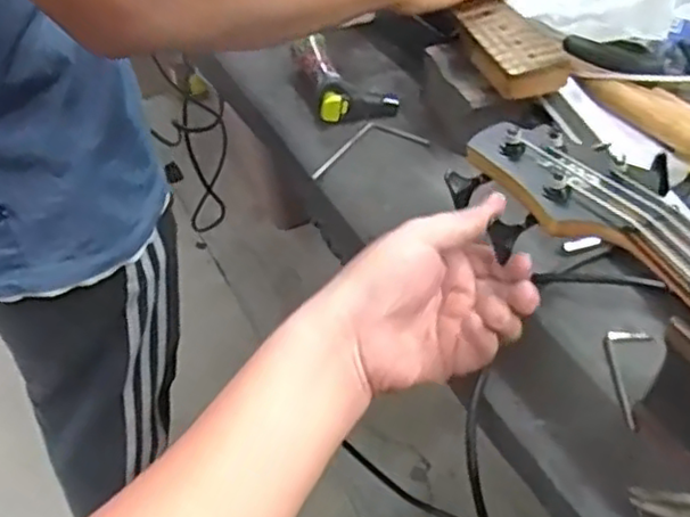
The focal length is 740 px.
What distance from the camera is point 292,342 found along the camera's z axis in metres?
0.410

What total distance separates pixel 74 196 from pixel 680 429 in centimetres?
45.2

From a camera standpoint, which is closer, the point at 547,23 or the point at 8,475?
the point at 547,23

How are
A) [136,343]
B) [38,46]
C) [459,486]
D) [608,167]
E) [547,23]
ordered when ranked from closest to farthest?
1. [608,167]
2. [38,46]
3. [547,23]
4. [136,343]
5. [459,486]

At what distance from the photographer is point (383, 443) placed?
1.250m

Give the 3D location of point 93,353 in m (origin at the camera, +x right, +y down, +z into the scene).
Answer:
(-0.255, 0.097, 0.750)

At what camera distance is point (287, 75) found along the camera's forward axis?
0.738m

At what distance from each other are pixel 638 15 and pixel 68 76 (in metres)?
0.441

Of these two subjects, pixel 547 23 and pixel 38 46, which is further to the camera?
pixel 547 23

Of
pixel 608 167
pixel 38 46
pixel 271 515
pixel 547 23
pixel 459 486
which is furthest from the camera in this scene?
pixel 459 486

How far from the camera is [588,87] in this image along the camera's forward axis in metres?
0.636

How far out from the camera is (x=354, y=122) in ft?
2.250

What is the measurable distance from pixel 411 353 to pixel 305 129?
32.1 cm

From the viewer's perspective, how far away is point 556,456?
447 millimetres

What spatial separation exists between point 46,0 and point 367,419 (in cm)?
96.6

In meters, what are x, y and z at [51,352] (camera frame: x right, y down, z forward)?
(-0.300, 0.096, 0.755)

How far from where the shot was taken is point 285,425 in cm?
39.6

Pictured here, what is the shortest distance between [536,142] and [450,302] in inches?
5.18

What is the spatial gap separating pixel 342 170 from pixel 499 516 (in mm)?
714

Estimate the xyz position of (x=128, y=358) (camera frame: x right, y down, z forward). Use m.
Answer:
(-0.223, 0.102, 0.759)

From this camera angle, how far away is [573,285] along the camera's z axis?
531 millimetres

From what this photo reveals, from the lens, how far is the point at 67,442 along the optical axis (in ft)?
2.771
